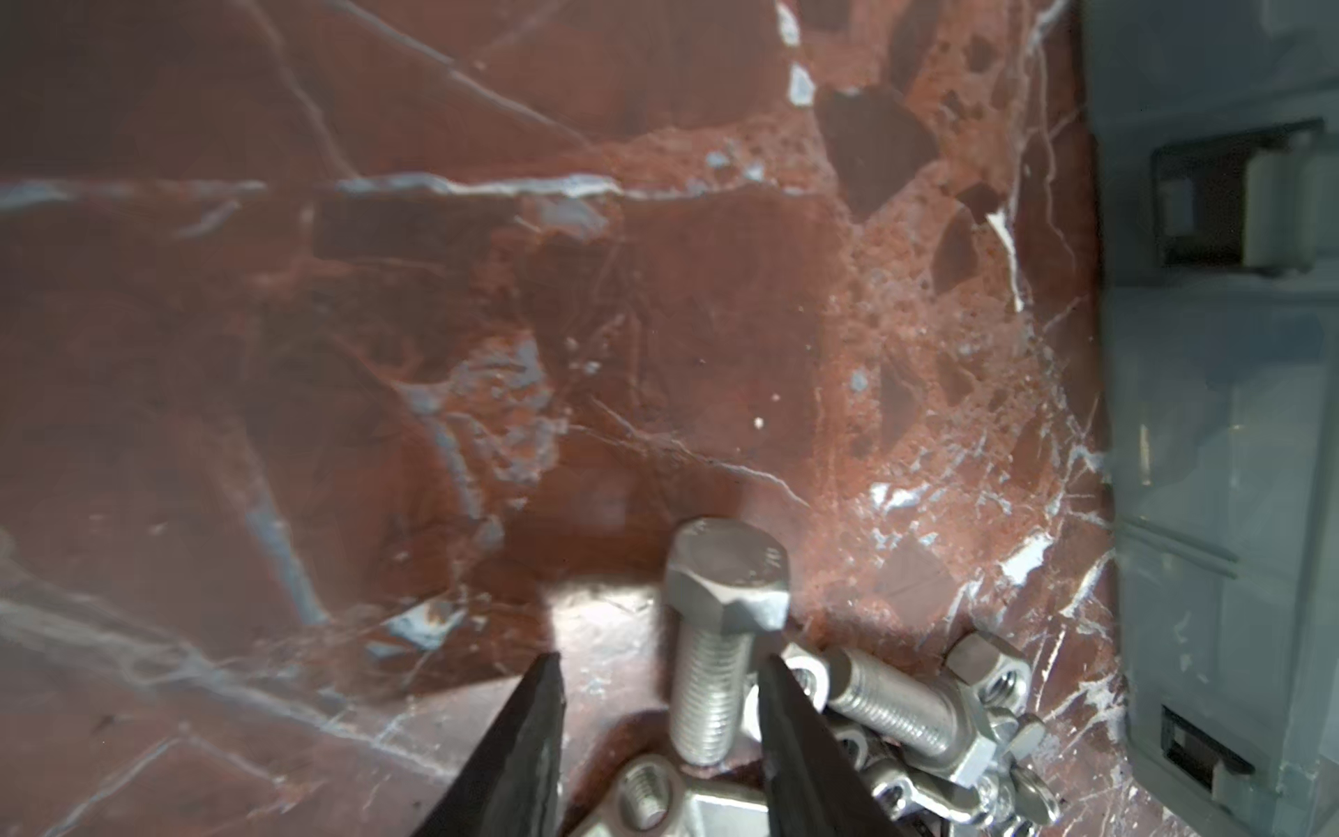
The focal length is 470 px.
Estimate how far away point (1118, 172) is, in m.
0.112
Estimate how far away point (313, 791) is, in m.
0.092
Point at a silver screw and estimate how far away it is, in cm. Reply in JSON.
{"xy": [727, 570], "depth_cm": 8.9}
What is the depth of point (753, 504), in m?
0.110
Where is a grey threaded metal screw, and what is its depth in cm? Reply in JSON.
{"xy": [876, 695], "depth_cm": 12.0}
